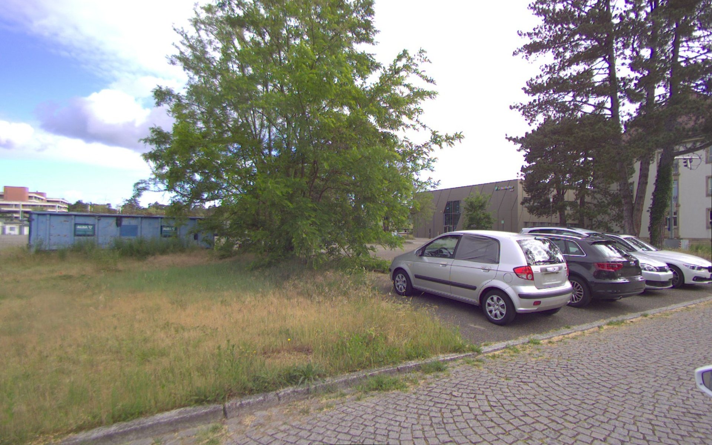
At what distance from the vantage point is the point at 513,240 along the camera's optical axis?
19.8ft

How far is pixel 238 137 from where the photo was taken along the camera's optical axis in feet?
33.1

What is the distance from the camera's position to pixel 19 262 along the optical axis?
11.8 m

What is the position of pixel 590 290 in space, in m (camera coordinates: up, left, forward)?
(-1.25, -4.63, 7.29)

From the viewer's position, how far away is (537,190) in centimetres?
4885

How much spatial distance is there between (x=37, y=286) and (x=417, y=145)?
377 inches

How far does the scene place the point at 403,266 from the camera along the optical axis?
7980 millimetres

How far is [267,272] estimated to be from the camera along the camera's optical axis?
29.7 ft

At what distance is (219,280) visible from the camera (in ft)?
27.8

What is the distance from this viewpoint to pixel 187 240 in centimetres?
1387

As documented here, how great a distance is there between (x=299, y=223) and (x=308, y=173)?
3.87 meters

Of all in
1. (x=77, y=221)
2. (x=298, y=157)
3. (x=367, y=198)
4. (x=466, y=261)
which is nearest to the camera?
(x=466, y=261)

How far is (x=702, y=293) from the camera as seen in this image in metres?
9.27

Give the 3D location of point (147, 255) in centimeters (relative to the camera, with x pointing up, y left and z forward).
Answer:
(-96, 702, 1214)

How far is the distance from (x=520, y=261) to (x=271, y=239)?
291 inches

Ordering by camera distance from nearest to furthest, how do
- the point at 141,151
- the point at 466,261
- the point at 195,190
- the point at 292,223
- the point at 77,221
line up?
the point at 466,261 < the point at 292,223 < the point at 141,151 < the point at 195,190 < the point at 77,221

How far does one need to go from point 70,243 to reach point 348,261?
11534 mm

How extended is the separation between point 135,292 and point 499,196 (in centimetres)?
6388

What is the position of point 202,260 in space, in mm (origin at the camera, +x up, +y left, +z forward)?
(-1004, 4649, 10885)

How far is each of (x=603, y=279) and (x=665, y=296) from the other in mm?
3167

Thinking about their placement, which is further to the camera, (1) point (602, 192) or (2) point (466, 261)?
(1) point (602, 192)

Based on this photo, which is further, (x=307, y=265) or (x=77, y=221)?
(x=77, y=221)

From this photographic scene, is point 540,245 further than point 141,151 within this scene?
No
